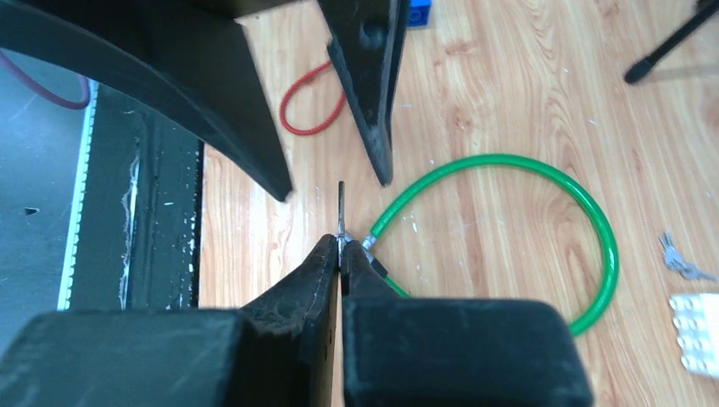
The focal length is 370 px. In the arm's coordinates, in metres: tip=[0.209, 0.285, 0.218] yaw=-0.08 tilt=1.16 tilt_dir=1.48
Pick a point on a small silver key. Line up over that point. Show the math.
Small silver key: at (690, 271)
Where the gripper would land: (349, 281)
Error right in the image ≈ 0.314 m
Error up in the image ≈ 0.006 m
Image right, in the arm's axes = (cos(yaw), sin(yaw)) = (cos(-0.08), sin(-0.08)) = (0.997, -0.080)
Image up, in the arm's axes = (-sin(yaw), cos(yaw)) = (0.080, 0.997)
Move = error right · image right + error up · image up = 0.314 · (0.997, -0.080) + 0.006 · (0.080, 0.997) = (0.314, -0.019) m
Goal = tip + move = (0.209, 0.285) + (0.314, -0.019) = (0.523, 0.266) m
Distance to move = √(0.314² + (-0.019)²) = 0.315 m
Lined up before the move (within 0.02 m)? 0.315 ≥ 0.02, so no
